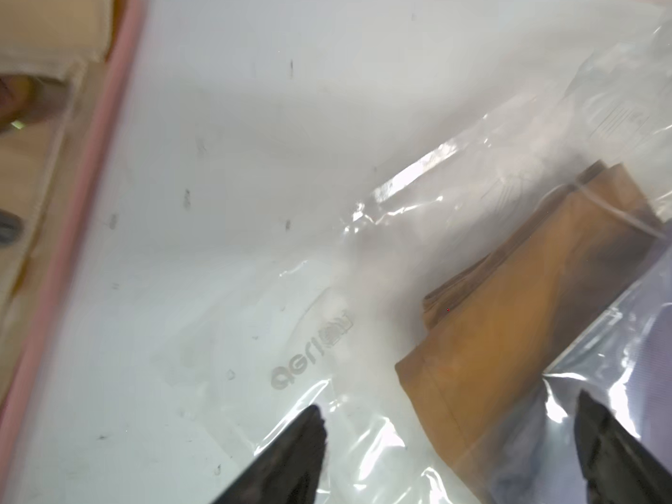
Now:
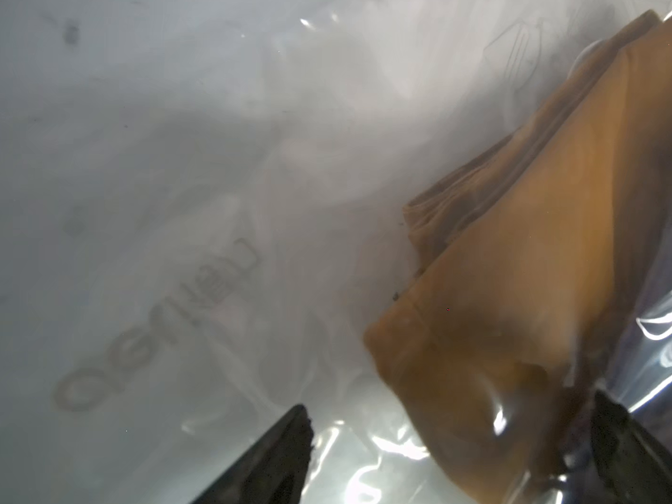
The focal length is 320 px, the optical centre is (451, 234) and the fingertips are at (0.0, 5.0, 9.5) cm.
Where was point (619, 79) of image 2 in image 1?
[562, 217]
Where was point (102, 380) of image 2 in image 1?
[286, 376]
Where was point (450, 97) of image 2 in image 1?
[458, 230]
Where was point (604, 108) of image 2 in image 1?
[545, 239]
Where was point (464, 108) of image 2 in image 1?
[467, 235]
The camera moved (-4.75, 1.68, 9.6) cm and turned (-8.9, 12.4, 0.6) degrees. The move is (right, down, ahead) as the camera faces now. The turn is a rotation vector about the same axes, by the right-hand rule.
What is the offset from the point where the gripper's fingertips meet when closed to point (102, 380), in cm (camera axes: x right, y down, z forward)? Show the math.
Match in image 1: (286, 376)
Lens distortion: small
Corrected for the turn = (286, 376) rotated by (8.9, -12.4, -0.6) degrees = (201, 338)
Shift in x = 201 − 102 = 99 px
Pixels from centre = 201 − 451 = -250 px
Depth = (focal length × move right − pixels from centre × move ahead) / shift = (320 × (-4.75) − (-250) × 9.6) / 99 = (-1520 − (-2400)) / 99 = 880 / 99 = 8.9 cm
Right of the camera ≈ -9.7 cm
Down from the camera ≈ 3.8 cm
From the fingertips = (right, down, depth) − fingertips = (-9.7, 3.8, 8.9) − (0.0, 5.0, 9.5) = (-9.7, -1.2, -0.6) cm
If I closed now, would that point be between the fingertips? no
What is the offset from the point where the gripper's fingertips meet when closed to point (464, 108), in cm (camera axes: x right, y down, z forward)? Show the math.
Match in image 1: (467, 235)
Lens distortion: small, but non-square pixels can throw off triangulation
Estimated depth ≈ 14.7 cm
Right of the camera ≈ 0.6 cm
Down from the camera ≈ -5.4 cm
From the fingertips = (right, down, depth) − fingertips = (0.6, -5.4, 14.7) − (0.0, 5.0, 9.5) = (0.6, -10.4, 5.2) cm
If I closed now, would that point be between the fingertips? no
